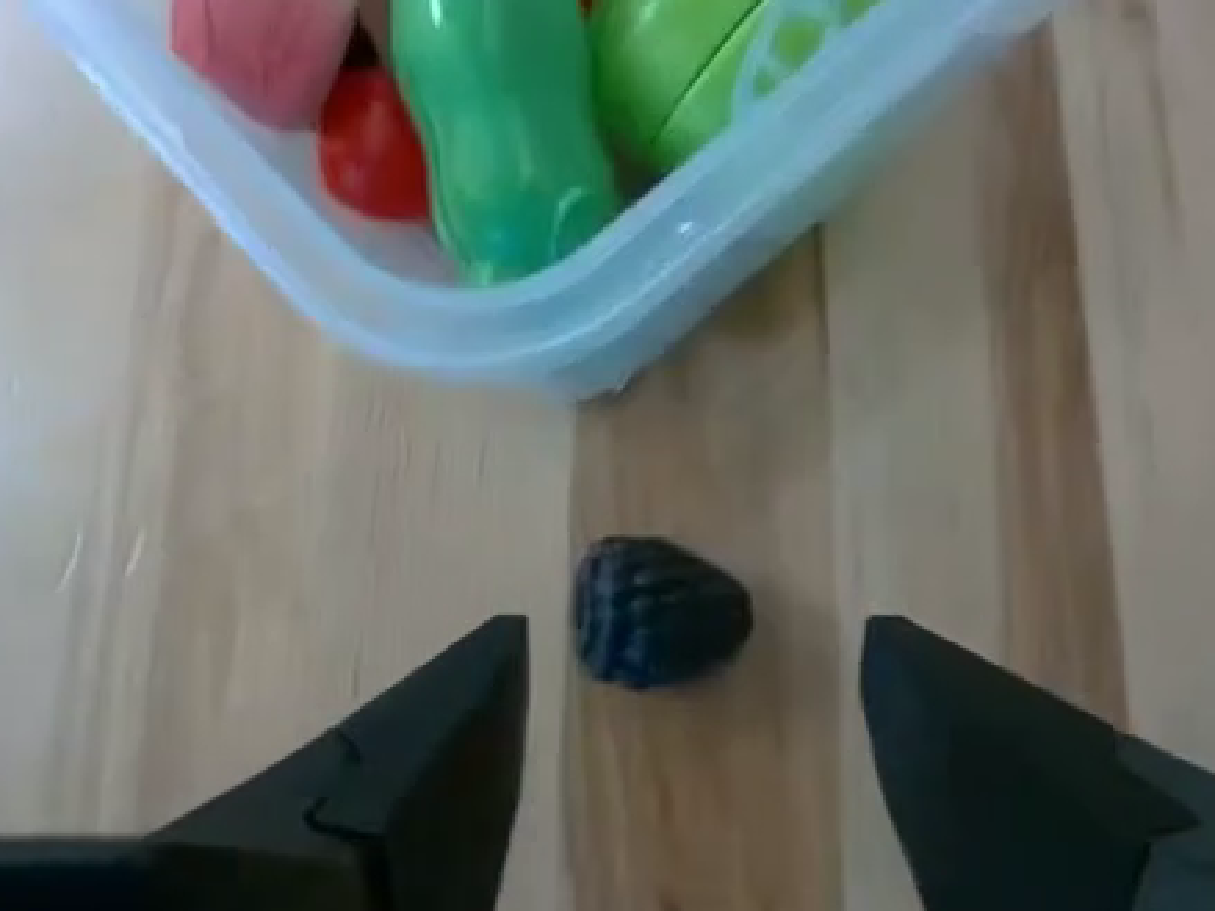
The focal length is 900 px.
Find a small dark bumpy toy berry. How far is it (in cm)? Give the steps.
Pixel: (657, 610)
Edges: (574, 611), (751, 611)
Span in pixels = 751 - 574 = 177 px
True span ≈ 2.7 cm
Depth = focal length × true span / span in pixels = 900 × 2.7 / 177 = 13.7 cm
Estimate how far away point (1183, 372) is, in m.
0.15
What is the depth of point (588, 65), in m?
0.14
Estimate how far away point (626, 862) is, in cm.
13.7
